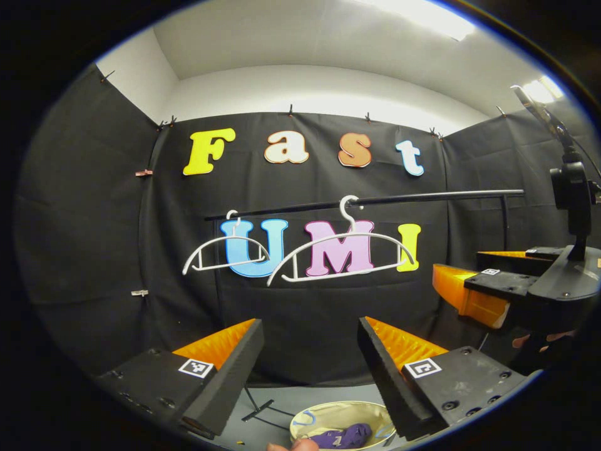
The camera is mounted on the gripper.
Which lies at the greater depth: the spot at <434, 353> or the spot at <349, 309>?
The spot at <349, 309>.
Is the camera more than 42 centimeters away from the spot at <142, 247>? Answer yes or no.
Yes.
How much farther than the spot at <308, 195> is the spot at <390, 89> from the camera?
About 35.2 centimeters.
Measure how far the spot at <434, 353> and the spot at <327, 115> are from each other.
About 128.0 centimeters.
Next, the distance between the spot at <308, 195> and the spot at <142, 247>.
About 94.7 centimeters.
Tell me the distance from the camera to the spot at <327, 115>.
About 103.4 centimeters.
